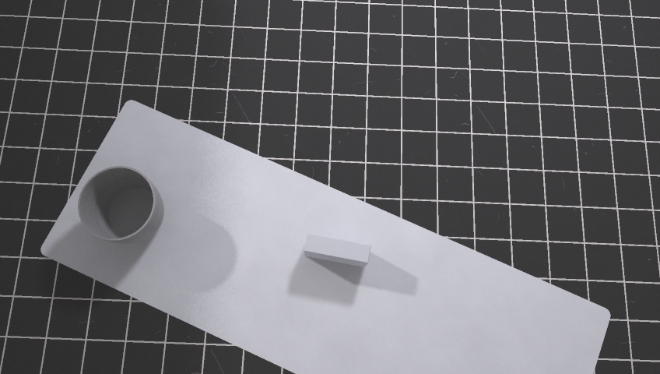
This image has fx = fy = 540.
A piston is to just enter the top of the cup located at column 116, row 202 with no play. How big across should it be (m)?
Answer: 0.082 meters
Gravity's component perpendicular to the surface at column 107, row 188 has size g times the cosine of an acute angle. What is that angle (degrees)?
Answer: 82°
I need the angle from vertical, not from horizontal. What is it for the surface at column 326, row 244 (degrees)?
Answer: 90°
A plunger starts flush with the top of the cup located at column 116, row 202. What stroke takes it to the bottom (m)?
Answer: 0.068 meters
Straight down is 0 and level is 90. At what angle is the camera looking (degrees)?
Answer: 14°
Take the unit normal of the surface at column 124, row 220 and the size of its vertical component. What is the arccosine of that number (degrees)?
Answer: 0°
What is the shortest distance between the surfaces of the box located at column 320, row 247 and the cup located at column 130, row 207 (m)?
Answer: 0.176 meters
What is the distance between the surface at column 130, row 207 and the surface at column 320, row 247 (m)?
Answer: 0.249 meters
